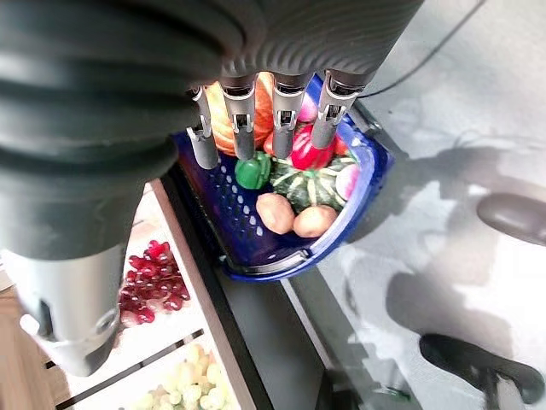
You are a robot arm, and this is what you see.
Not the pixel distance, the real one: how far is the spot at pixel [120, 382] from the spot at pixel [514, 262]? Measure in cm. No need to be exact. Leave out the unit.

74

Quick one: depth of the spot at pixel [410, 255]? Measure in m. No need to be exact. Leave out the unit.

0.60

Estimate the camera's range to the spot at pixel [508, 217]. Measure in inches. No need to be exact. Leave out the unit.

19

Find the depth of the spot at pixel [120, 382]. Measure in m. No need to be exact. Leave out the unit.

0.47

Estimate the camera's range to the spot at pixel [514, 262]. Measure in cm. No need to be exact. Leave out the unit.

51

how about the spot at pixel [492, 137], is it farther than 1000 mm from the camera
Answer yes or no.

No.

